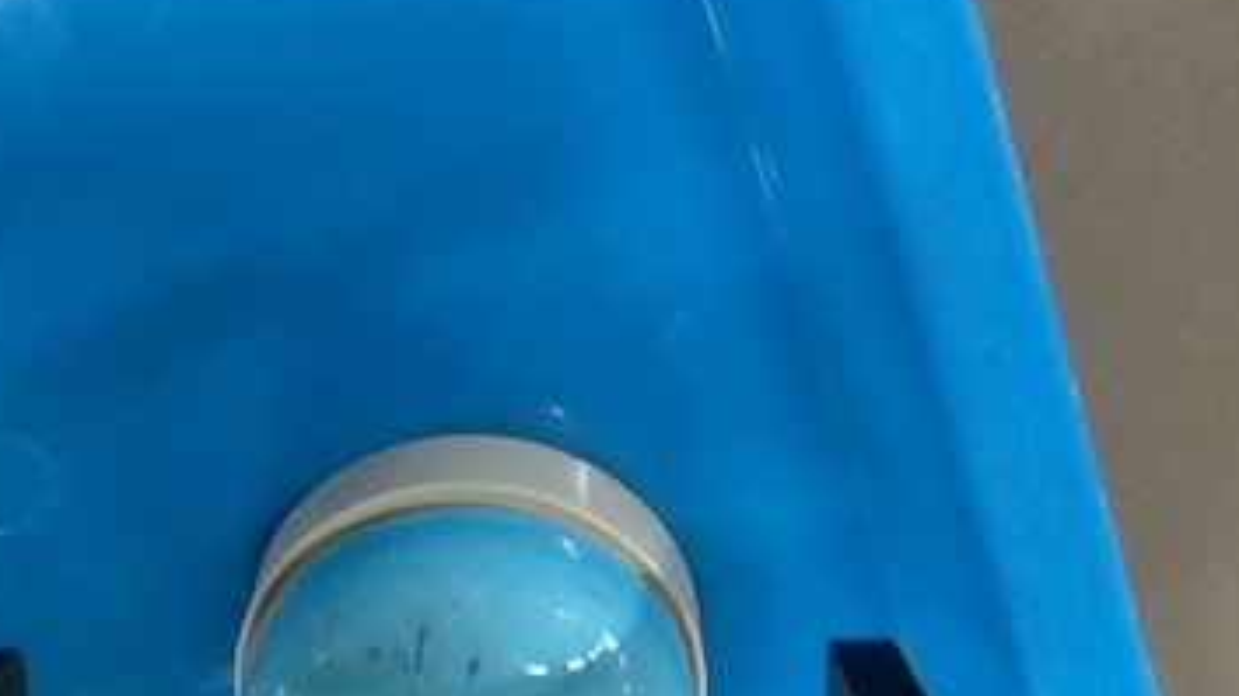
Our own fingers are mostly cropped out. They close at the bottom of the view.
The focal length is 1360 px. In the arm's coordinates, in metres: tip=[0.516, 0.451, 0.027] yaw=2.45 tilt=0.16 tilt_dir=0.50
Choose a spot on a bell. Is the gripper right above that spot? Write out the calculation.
Bell: pixel (467, 680)
Where the gripper would land: (426, 669)
Gap right in the picture ~ 0.006 m
Gap up in the picture ~ 0.002 m
Picture right, in the arm's axes = (cos(yaw), sin(yaw)) = (cos(2.45), sin(2.45)) = (-0.770, 0.638)
Picture up, in the arm's axes = (-sin(yaw), cos(yaw)) = (-0.638, -0.770)
Move = gap right * picture right + gap up * picture up = 0.006 * (-0.770, 0.638) + 0.002 * (-0.638, -0.770) = (-0.006, 0.002) m
New position = tip + move = (0.516, 0.451) + (-0.006, 0.002) = (0.510, 0.453) m
Length of the move = sqrt((-0.006)**2 + 0.002**2) = 0.006 m
Lined up (within 0.02 m)? 0.006 < 0.02, so yes
